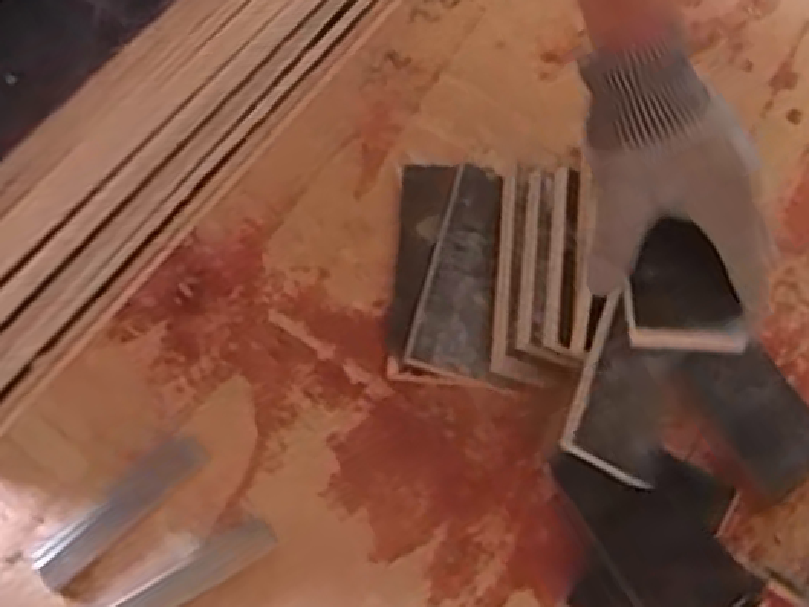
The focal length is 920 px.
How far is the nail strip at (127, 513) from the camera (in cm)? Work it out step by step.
Edge pixels: (42, 579), (195, 440)
True size ≈ 12.9 cm
Size in pixels = √((195 − 42)² + (579 − 440)²) = 207 px
Distance from the camera = focal length × true size / size in pixels = 920 × 12.9 / 207 = 57.3 cm
